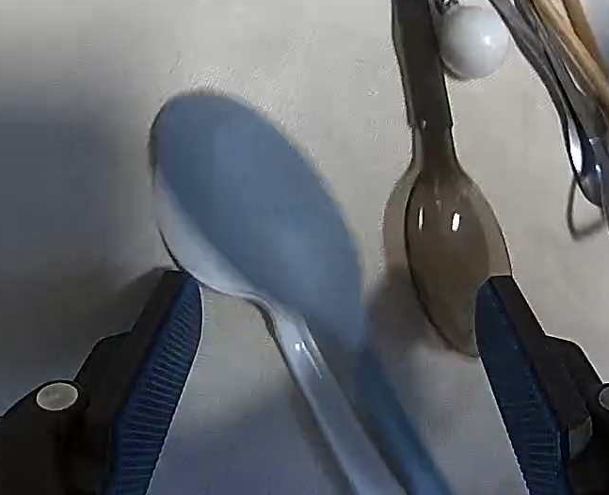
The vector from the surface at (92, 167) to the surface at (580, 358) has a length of 10.4 centimeters.
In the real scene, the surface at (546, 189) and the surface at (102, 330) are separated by 13.0 centimeters, point to point.
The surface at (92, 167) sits 12.1 centimeters from the camera.
